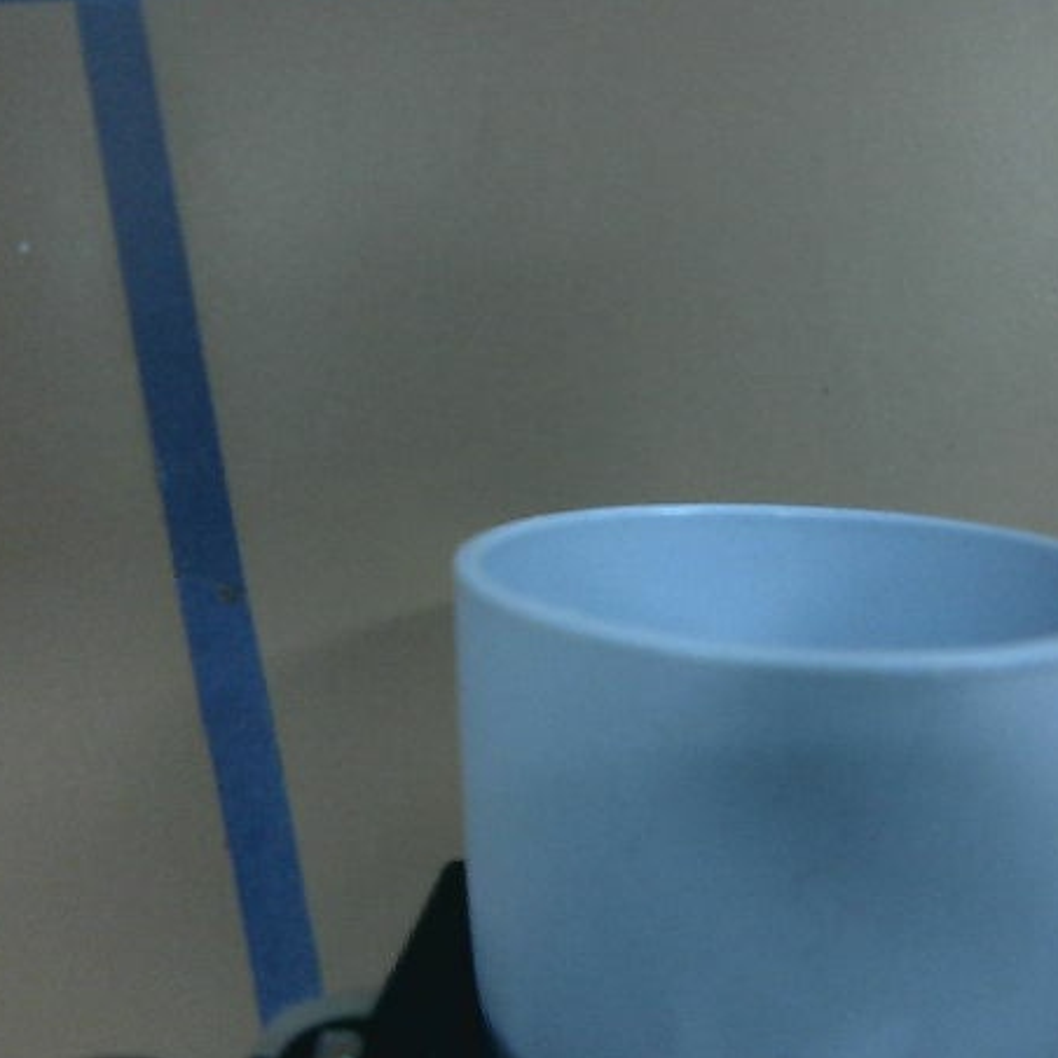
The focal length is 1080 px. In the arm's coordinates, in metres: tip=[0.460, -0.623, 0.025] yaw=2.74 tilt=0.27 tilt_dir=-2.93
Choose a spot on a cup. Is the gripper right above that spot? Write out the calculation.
Cup: at (801, 759)
Where the gripper would land: (766, 902)
Offset right in the picture ≈ -0.014 m, after correcting for the viewing angle (in raw pixels, the point is right of the landing spot)
Offset up in the picture ≈ 0.032 m
Picture right, in the arm's axes = (cos(yaw), sin(yaw)) = (cos(2.74), sin(2.74)) = (-0.920, 0.391)
Picture up, in the arm's axes = (-sin(yaw), cos(yaw)) = (-0.391, -0.920)
Move = offset right * picture right + offset up * picture up = -0.014 * (-0.920, 0.391) + 0.032 * (-0.391, -0.920) = (0.000, -0.035) m
New position = tip + move = (0.460, -0.623) + (0.000, -0.035) = (0.460, -0.658) m
Length of the move = sqrt(0.000^2 + (-0.035)^2) = 0.035 m
Lined up (within 0.02 m)? 0.035 >= 0.02, so no
